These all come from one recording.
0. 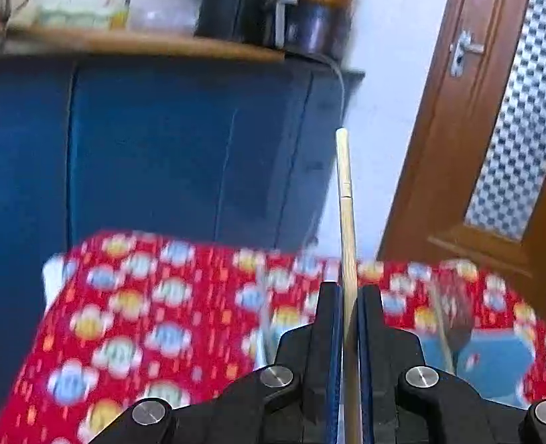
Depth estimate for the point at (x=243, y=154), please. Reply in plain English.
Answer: I'd say 3.6 ft.
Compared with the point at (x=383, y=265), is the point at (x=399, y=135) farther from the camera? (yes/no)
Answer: Yes
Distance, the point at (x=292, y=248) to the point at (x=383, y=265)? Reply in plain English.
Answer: Approximately 3.7 ft.
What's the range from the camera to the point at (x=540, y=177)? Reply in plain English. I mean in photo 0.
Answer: The depth is 4.3 ft.
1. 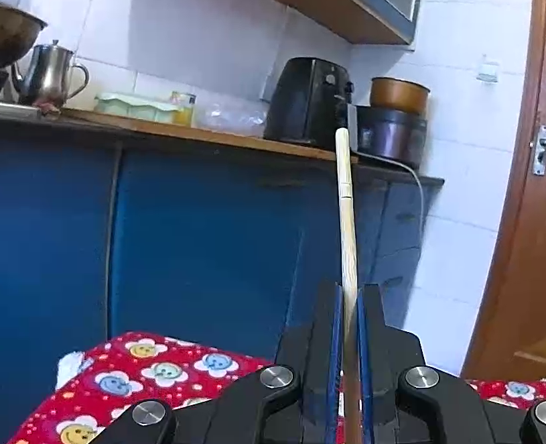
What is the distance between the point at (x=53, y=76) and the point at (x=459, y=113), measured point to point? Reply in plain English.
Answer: About 4.5 ft.
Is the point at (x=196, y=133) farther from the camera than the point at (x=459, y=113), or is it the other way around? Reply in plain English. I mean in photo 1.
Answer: The point at (x=459, y=113) is more distant.
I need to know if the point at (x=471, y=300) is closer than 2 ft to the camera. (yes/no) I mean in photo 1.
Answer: No
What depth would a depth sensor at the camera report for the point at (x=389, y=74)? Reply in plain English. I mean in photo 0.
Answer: Around 4.9 ft.
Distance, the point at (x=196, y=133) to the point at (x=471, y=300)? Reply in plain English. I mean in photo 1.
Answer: About 4.0 ft apart.
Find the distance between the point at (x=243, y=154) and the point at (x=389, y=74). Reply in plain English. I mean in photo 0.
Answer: Around 2.5 ft.
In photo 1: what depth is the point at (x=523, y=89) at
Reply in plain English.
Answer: Around 4.0 ft.
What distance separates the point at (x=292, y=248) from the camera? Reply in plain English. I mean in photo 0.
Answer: 5.5 ft, roughly.
